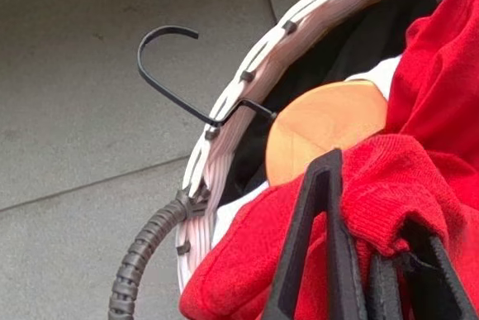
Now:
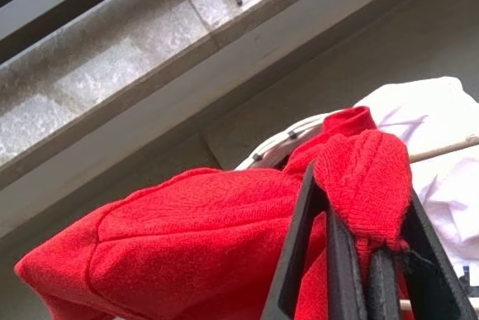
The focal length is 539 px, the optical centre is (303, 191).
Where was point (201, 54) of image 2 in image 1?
out of view
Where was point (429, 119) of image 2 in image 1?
out of view
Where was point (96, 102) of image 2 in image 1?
out of view
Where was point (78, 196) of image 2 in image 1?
out of view
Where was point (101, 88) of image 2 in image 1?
out of view
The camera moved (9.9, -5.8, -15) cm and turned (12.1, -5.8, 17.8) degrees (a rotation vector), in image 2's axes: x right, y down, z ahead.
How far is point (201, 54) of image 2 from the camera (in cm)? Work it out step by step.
Match in image 1: out of view, so can't triangulate
Depth ≈ 60.6 cm
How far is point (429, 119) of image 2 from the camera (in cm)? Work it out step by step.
Match in image 1: out of view, so can't triangulate
Depth ≈ 47.0 cm
